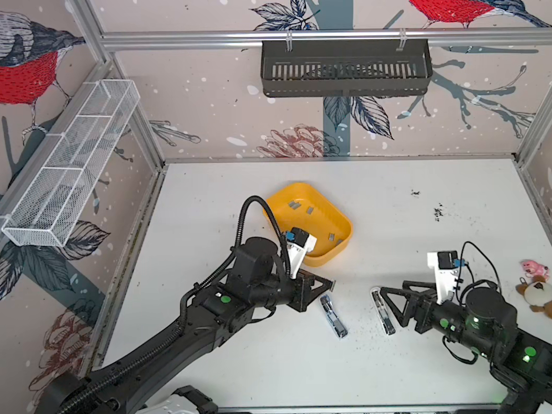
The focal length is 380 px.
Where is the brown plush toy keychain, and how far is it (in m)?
(533, 288), 0.916 m
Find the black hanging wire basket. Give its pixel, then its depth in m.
(322, 69), 1.074 m
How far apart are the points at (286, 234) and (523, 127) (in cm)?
88.8
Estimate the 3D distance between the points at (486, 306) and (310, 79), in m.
0.74
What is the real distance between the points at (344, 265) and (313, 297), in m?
0.26
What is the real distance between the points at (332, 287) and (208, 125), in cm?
68.1
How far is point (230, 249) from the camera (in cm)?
62.8
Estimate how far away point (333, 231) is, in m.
1.06
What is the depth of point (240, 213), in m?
0.64
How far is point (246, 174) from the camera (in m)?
1.23
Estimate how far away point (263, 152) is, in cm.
126.4
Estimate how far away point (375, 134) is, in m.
1.22
